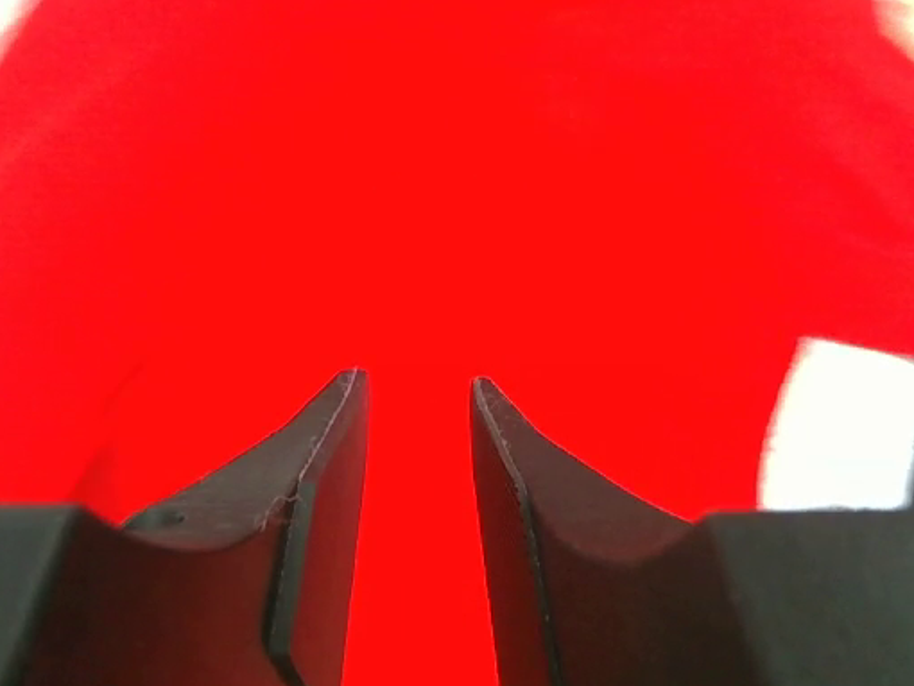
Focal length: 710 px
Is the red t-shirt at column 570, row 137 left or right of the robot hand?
Should be right.
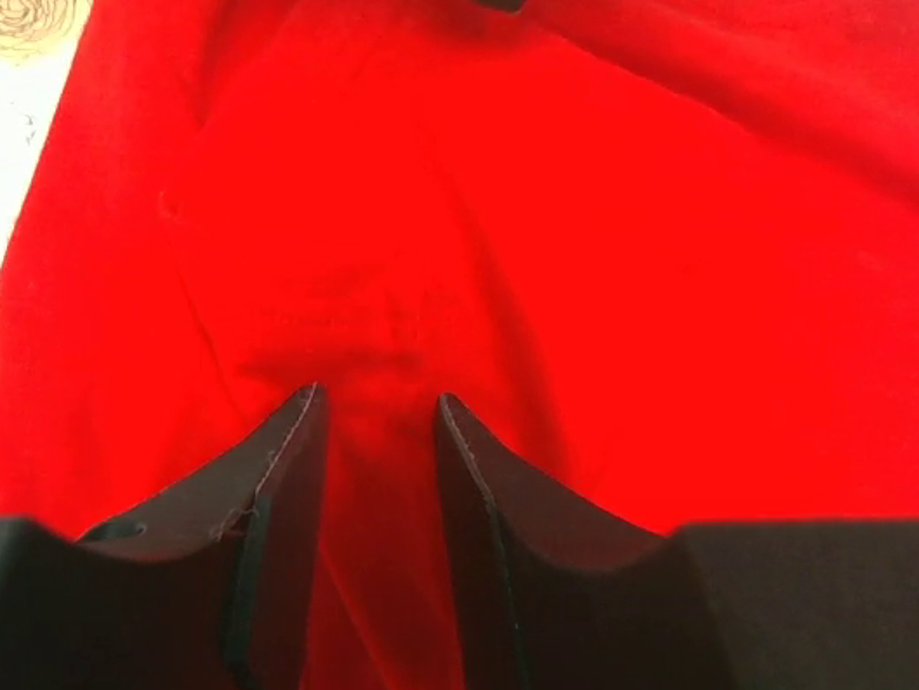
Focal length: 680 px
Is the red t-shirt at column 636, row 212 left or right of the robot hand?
Should be right.
